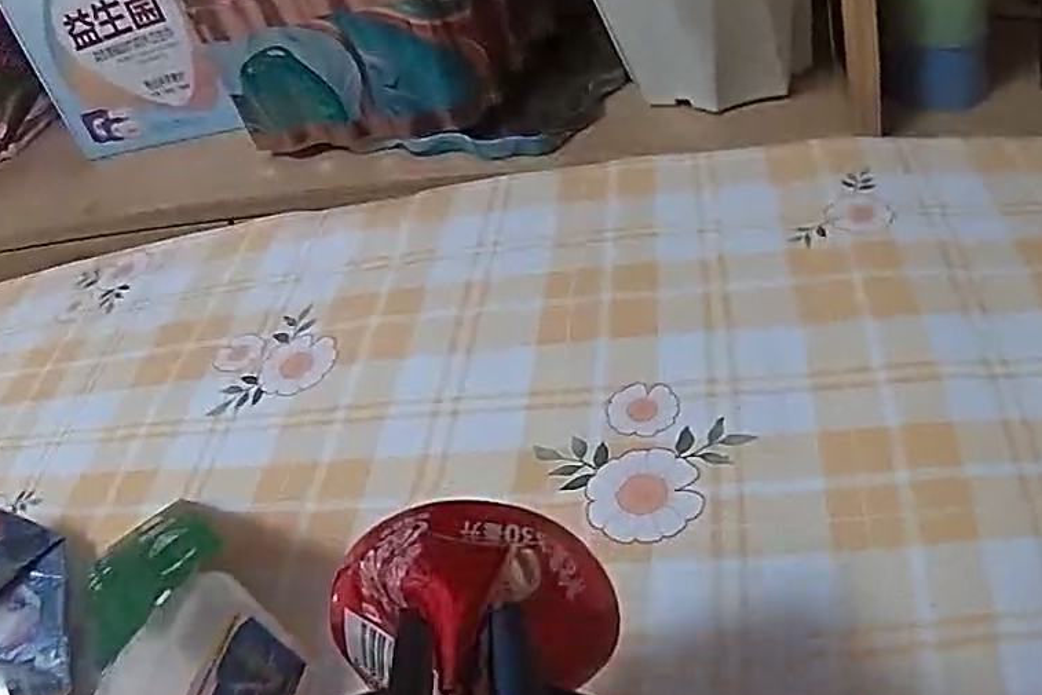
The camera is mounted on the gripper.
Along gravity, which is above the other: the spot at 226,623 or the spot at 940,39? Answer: spot at 226,623
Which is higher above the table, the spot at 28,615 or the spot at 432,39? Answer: spot at 432,39
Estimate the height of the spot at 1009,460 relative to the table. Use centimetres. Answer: 0.0
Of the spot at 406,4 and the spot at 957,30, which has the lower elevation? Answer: spot at 957,30
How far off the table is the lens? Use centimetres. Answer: 22.1
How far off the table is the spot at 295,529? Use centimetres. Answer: 0.0
